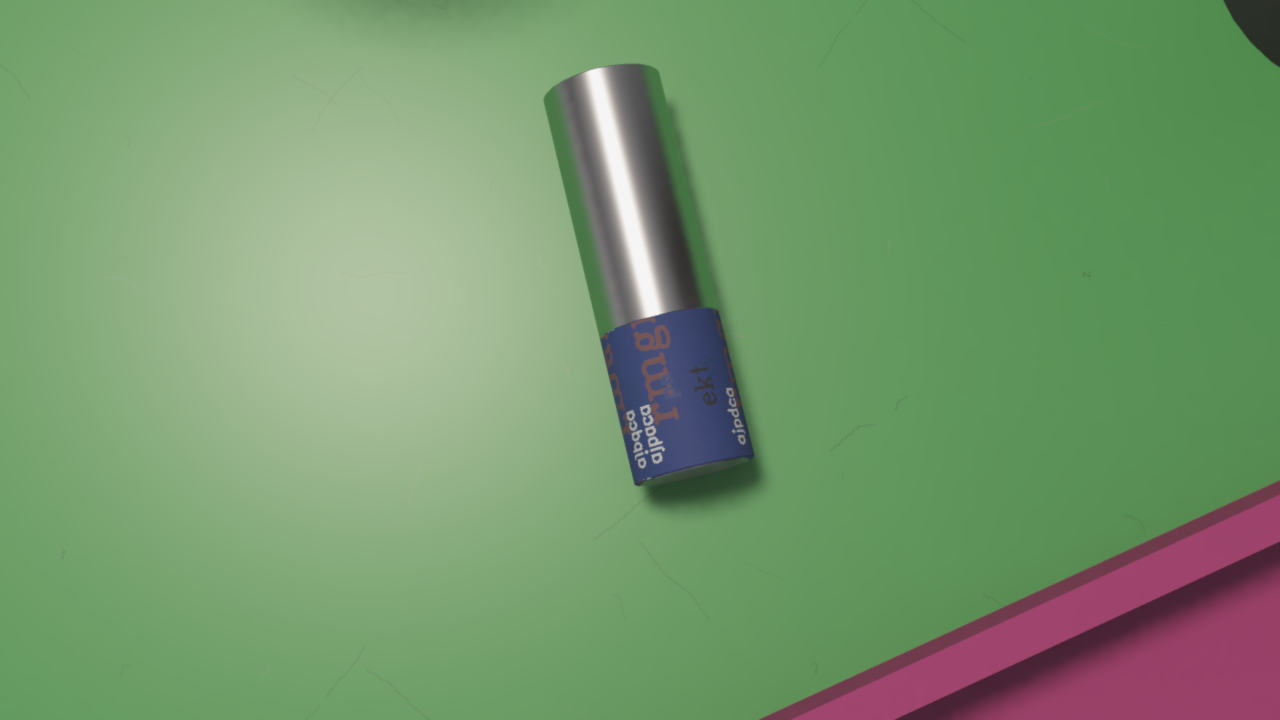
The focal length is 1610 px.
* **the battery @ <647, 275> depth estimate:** 27 cm
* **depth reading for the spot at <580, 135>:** 27 cm
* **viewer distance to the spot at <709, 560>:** 28 cm
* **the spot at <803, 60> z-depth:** 29 cm
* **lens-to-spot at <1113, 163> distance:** 29 cm
